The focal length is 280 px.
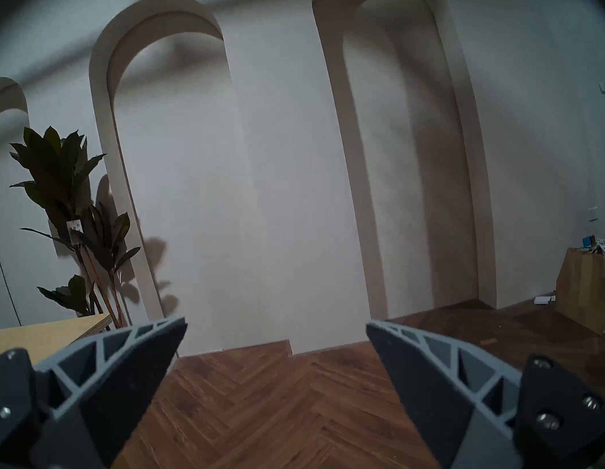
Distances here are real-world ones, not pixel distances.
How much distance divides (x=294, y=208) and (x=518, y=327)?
137.1 cm

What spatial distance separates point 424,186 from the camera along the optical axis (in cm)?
171.3

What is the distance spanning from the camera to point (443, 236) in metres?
1.758

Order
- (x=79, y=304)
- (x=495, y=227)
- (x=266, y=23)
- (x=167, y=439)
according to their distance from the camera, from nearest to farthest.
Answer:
(x=167, y=439) < (x=79, y=304) < (x=266, y=23) < (x=495, y=227)

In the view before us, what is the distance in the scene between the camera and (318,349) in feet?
5.252

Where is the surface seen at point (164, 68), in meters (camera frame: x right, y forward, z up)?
(-0.813, 1.519, 1.008)

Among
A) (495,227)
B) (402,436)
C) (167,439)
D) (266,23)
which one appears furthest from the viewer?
(495,227)

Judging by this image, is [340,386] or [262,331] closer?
[340,386]

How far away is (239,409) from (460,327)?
1.272 meters

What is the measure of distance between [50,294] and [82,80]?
1.205 m

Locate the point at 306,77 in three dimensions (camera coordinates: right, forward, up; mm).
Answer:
(29, 1404, 808)

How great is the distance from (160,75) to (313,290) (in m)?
1.566

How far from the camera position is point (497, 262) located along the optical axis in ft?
5.238

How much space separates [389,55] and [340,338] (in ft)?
5.577

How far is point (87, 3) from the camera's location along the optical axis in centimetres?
124.1

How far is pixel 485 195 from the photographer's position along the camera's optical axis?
5.202 feet

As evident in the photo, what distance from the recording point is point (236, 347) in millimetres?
1785

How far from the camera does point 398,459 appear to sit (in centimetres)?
82.7

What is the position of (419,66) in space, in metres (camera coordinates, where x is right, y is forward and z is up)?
(0.719, 1.620, 1.012)

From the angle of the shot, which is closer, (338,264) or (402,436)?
(402,436)

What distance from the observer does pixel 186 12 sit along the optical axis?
1473mm

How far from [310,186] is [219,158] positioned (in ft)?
1.919

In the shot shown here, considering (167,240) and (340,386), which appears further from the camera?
(167,240)
